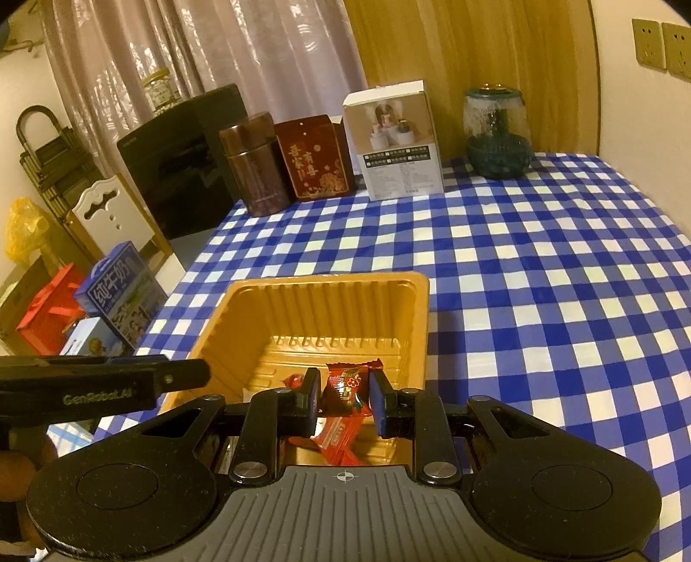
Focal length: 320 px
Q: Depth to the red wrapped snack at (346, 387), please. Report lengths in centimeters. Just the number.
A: 13
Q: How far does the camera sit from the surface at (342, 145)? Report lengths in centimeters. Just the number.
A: 54
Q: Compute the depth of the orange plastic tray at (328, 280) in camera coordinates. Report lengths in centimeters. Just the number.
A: 32
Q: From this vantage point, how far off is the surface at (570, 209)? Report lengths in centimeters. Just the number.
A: 40
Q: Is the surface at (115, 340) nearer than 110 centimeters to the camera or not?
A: Yes.
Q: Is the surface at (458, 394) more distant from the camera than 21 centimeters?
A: Yes.
